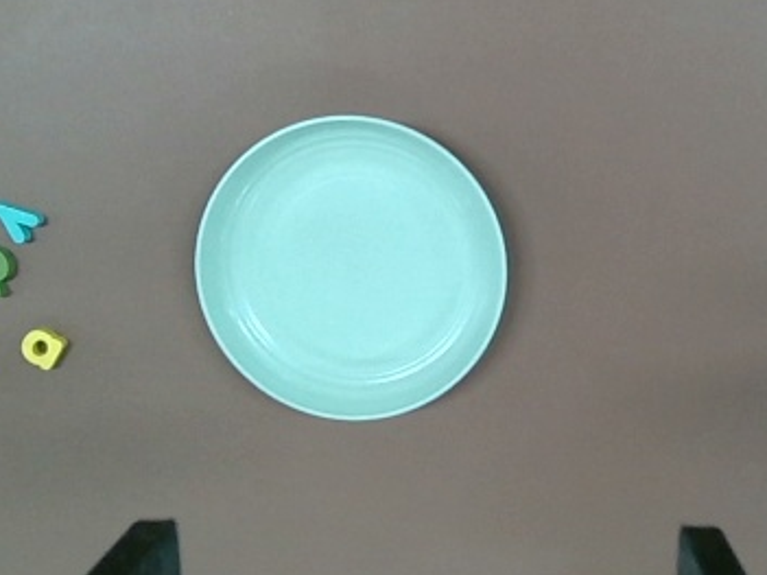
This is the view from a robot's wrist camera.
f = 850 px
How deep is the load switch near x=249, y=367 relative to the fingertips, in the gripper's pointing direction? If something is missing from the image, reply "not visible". not visible
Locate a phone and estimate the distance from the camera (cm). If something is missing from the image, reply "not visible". not visible
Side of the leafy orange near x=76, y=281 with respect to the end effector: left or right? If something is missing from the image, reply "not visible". not visible
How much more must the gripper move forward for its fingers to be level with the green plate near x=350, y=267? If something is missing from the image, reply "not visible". 40.0 centimetres.
